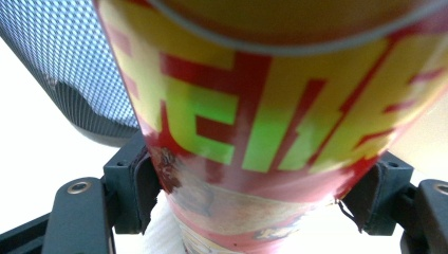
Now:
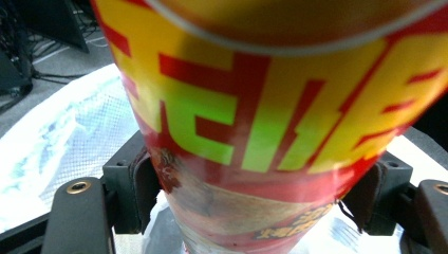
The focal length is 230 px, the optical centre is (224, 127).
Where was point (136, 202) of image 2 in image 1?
on the gripper
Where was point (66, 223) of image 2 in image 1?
on the gripper
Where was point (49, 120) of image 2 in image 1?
out of view
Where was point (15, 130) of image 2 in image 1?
out of view
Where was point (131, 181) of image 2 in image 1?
on the gripper
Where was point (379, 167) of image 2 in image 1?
on the gripper
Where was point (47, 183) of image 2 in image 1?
out of view
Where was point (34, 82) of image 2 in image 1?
out of view
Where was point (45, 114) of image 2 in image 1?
out of view
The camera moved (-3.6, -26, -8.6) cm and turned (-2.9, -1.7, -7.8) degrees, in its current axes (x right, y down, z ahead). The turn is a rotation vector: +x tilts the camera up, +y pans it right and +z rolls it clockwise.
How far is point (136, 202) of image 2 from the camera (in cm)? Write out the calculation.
Match in image 1: it moves with the camera, so can't triangulate
Estimated depth ≈ 7.2 cm
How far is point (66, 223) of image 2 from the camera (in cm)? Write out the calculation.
Match in image 1: it moves with the camera, so can't triangulate
Estimated depth ≈ 5.2 cm
